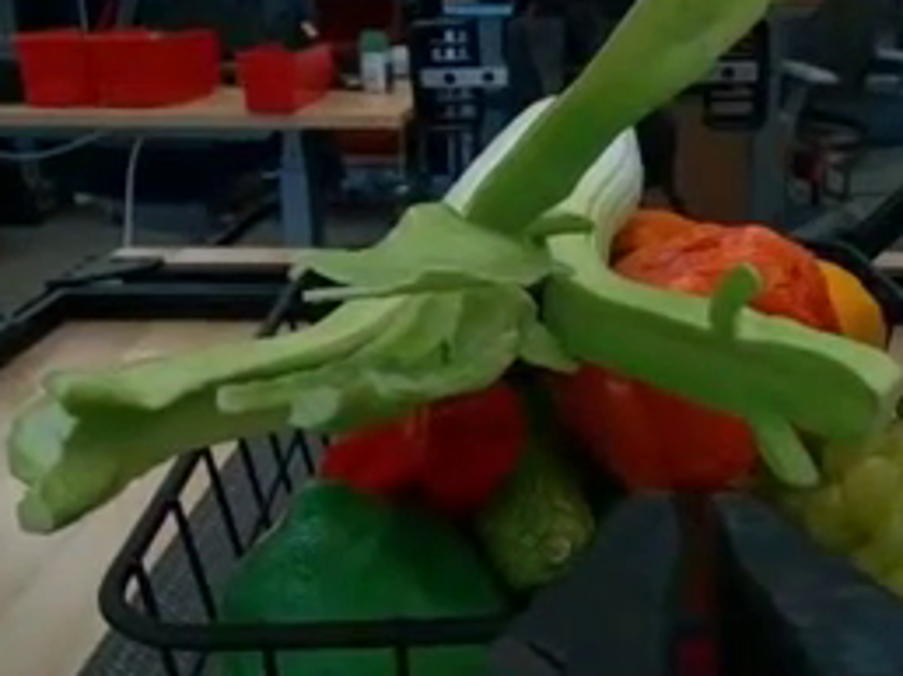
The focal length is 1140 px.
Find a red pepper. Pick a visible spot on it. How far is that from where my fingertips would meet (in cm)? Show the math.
Where the fingertips would meet: at (711, 556), depth ≈ 11.0 cm
Red pepper: at (432, 457), depth ≈ 26.1 cm
Forward = object depth − fingertip depth = 26.1 − 11.0 = 15.1 cm
Right of the fingertips ≈ -5.0 cm
Down from the fingertips ≈ 0.4 cm
Total distance = √(forward² + right² + down²) = √(15.1² + (-5.0)² + 0.4²) = 15.9 cm
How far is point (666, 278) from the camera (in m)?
0.285
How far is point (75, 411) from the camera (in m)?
0.178
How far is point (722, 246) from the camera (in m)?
0.295
